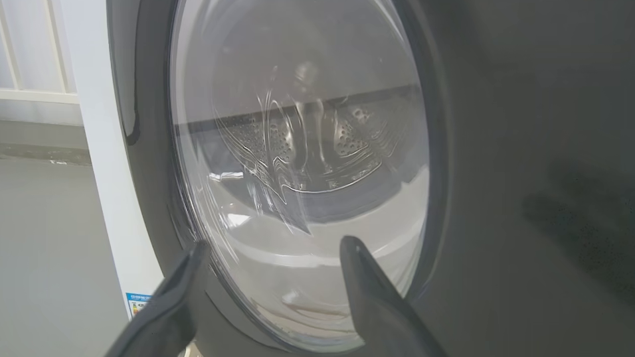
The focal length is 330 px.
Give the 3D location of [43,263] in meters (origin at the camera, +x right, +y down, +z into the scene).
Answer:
(-0.636, 0.197, 0.694)

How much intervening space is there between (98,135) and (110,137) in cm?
1.5

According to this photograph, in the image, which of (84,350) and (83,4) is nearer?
(83,4)

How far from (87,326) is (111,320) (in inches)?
1.70

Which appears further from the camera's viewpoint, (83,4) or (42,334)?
(42,334)

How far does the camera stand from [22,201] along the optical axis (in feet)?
2.89

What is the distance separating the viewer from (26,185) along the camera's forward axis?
96.2cm

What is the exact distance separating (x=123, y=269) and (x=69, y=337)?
0.723 feet

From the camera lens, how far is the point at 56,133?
114.7cm

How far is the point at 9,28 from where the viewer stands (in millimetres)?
939

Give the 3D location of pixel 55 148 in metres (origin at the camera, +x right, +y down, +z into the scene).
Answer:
(-0.927, -0.109, 1.079)

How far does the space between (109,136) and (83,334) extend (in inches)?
16.64

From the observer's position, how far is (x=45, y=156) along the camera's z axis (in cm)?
108.7

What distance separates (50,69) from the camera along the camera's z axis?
102.0cm

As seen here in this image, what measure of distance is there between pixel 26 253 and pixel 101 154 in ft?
1.84

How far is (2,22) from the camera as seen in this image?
0.93m

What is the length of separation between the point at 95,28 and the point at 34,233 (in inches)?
28.51

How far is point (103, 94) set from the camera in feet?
1.22

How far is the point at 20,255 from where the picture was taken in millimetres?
700

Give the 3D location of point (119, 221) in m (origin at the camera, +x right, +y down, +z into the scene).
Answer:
(-0.284, 0.062, 0.446)
